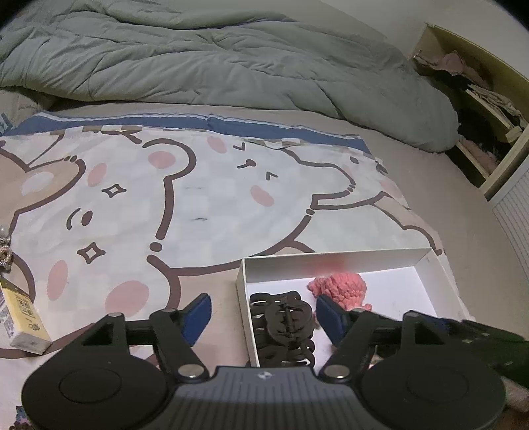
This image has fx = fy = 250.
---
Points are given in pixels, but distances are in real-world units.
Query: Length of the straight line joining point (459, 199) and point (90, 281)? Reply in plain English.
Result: Going straight from point (459, 199) to point (90, 281) covers 99.5cm.
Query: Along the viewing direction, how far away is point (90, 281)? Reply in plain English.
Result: From the lens, point (90, 281) is about 22.0cm away.
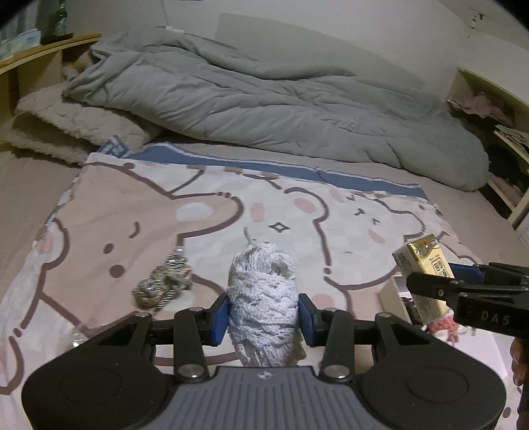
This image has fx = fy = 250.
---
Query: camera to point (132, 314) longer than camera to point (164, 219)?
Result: no
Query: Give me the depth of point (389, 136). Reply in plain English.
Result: The distance between the camera and point (389, 136) comes out to 75.3cm.
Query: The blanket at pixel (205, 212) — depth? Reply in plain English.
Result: Measured from the camera, the blanket at pixel (205, 212) is 43.4cm away.
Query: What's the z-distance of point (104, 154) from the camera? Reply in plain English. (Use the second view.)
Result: The range from the camera to point (104, 154) is 42.8cm.
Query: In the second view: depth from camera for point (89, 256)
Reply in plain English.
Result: Point (89, 256) has a depth from the camera of 31.9cm.
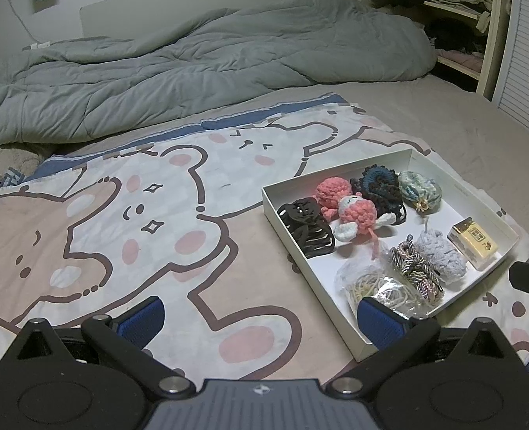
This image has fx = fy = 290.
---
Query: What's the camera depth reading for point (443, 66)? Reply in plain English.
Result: Point (443, 66) lies at roughly 104.3cm from the camera.
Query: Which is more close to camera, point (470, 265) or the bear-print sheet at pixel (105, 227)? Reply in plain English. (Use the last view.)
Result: Of point (470, 265) and the bear-print sheet at pixel (105, 227), the one in front from the camera's view is point (470, 265).
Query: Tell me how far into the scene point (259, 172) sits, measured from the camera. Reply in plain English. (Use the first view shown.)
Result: Relative to the camera, point (259, 172) sits at a depth of 40.5cm.
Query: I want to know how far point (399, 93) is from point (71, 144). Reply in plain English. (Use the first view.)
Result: Straight-line distance, point (399, 93) to point (71, 144): 106.5cm.
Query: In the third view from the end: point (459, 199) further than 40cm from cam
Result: yes
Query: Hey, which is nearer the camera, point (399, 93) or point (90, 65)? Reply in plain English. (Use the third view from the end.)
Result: Between point (90, 65) and point (399, 93), the nearer to the camera turns out to be point (90, 65).
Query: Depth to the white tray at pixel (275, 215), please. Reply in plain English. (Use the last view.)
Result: The camera sees the white tray at pixel (275, 215) at a depth of 39.6cm.
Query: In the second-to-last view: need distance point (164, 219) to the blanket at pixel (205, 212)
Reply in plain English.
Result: The blanket at pixel (205, 212) lies at a distance from point (164, 219) of about 7.5cm.
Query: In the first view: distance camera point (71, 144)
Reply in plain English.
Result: The depth of point (71, 144) is 31.0cm.
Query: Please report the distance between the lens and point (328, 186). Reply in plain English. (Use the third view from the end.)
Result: The range from the camera to point (328, 186) is 43.2cm.
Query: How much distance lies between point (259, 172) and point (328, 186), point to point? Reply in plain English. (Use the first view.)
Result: Point (259, 172) and point (328, 186) sit about 12.9cm from each other.
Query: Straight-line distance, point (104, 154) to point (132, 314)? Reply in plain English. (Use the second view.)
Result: The estimated distance from point (132, 314) to point (104, 154) is 36.2cm.
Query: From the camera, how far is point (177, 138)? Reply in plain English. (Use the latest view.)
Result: The depth of point (177, 138) is 62.1cm.
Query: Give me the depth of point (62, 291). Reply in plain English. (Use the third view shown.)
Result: The estimated depth of point (62, 291) from the camera is 34.7cm.
